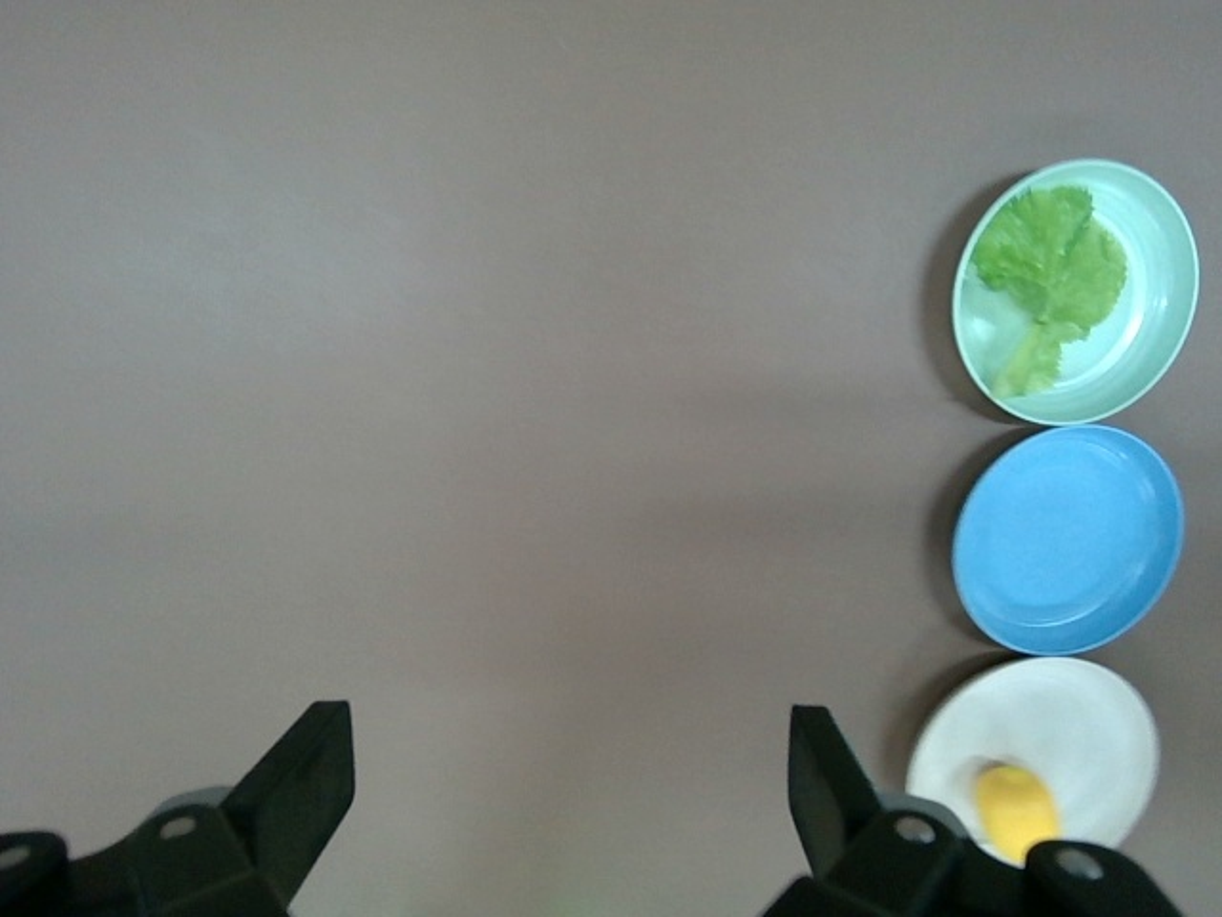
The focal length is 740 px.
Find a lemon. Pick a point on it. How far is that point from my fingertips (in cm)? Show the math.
Where the fingertips would meet: pixel (570, 746), depth ≈ 16.4 cm
Lemon: pixel (1012, 809), depth ≈ 62.5 cm
Forward = object depth - fingertip depth = 62.5 - 16.4 = 46.1 cm
Right of the fingertips ≈ 34.7 cm
Down from the fingertips ≈ 22.9 cm
Total distance = √(forward² + right² + down²) = √(46.1² + 34.7² + 22.9²) = 62.1 cm
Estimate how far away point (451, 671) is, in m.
0.605
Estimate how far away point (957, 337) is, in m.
0.559
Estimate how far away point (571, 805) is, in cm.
63.9
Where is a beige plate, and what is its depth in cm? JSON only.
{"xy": [1098, 726], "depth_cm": 65.7}
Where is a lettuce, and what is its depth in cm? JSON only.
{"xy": [1049, 277], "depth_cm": 56.8}
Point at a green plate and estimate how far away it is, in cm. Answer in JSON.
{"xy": [1159, 308], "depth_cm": 58.3}
